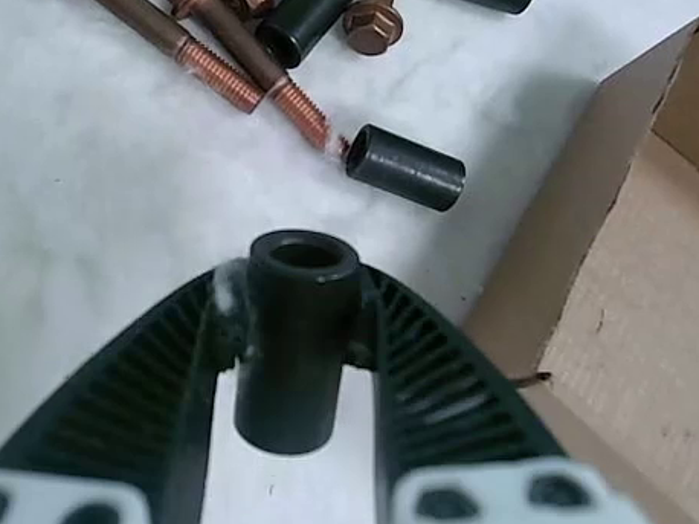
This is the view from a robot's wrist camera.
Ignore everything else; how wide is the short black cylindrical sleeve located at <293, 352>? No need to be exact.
It's about 19 mm across.
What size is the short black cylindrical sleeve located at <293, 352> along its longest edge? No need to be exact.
40 mm.
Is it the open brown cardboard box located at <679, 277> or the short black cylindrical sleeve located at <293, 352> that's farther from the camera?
The open brown cardboard box is further away.
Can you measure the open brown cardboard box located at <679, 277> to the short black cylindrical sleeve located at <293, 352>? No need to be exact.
Close to 203 mm.
